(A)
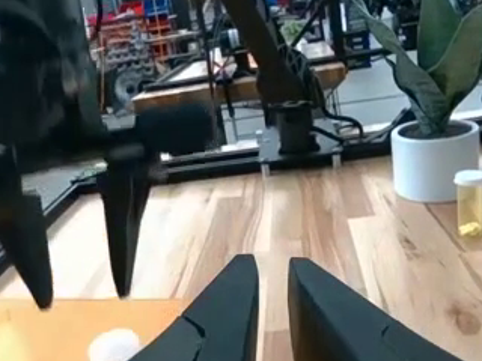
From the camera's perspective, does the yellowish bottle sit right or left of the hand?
Right.

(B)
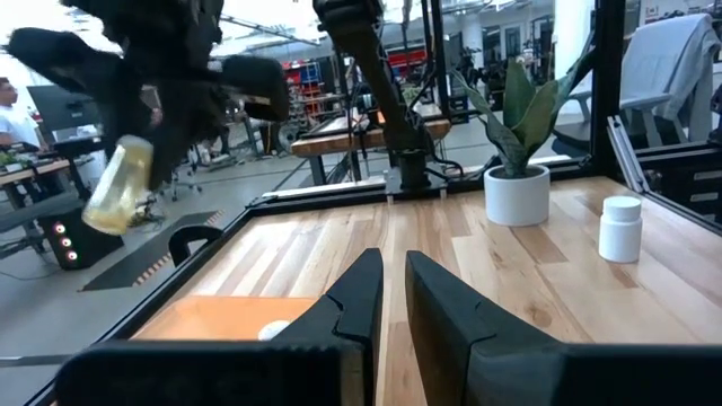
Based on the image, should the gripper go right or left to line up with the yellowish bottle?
Left.

